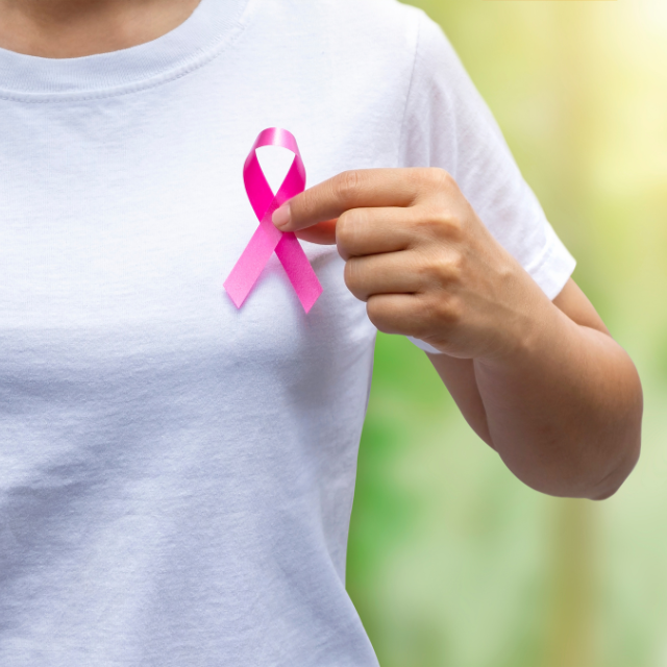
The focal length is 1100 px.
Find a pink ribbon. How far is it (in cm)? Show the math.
Location: (270, 231)
Opposite edges: (272, 127), (305, 311)
Size in pixels = sqrt((305 - 272)**2 + (311 - 127)**2) = 187 px
Real size ~ 9.0 cm
Depth = focal length * real size / size in pixels = 1100 * 9.0 / 187 = 52.9 cm
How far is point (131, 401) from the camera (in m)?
0.521
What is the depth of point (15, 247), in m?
0.527
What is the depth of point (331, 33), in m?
0.577
